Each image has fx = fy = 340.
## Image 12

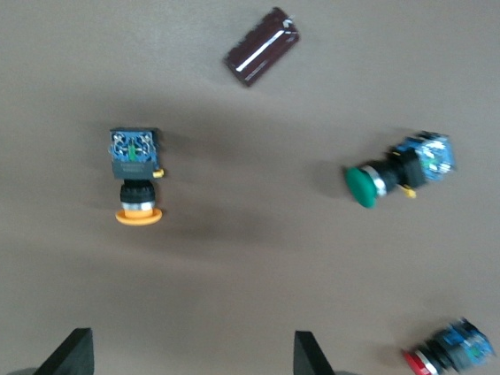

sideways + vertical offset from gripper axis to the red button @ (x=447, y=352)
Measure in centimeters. 25.0 centimeters to the right and 10.6 centimeters down
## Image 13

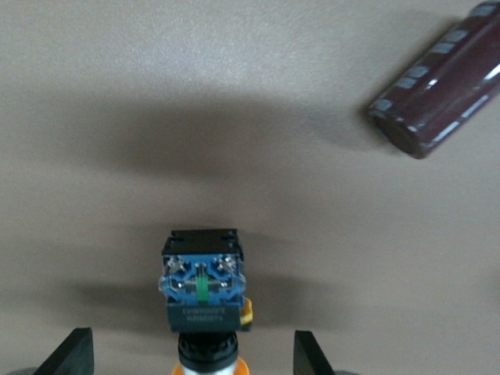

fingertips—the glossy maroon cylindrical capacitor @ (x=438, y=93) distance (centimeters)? Approximately 14.3 centimeters
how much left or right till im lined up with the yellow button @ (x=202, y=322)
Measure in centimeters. 0.3 centimeters to the right
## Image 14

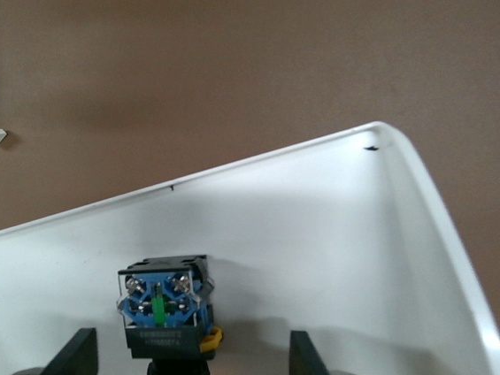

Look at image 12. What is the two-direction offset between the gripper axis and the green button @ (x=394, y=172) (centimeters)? 15.7 centimeters to the right and 7.9 centimeters up
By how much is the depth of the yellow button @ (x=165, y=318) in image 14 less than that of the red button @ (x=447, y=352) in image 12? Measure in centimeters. 19.6 centimeters
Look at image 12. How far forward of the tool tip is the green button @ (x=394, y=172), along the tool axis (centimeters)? Approximately 12.6 centimeters
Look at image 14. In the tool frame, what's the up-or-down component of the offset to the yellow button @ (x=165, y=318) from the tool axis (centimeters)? 1.2 centimeters up
